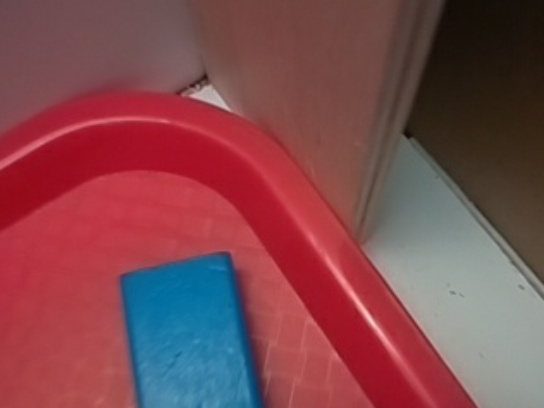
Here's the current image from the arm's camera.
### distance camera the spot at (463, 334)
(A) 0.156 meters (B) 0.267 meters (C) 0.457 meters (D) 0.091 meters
(A) 0.156 meters

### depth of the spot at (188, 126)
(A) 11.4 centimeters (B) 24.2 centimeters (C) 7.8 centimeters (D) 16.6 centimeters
(D) 16.6 centimeters

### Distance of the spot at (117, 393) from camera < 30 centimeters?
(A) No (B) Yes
(B) Yes

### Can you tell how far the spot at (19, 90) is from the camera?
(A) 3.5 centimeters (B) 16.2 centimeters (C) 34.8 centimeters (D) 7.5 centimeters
(B) 16.2 centimeters

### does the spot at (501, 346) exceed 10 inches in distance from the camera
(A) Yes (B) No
(B) No

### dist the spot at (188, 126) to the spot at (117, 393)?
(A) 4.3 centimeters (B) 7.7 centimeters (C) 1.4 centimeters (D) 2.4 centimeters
(B) 7.7 centimeters

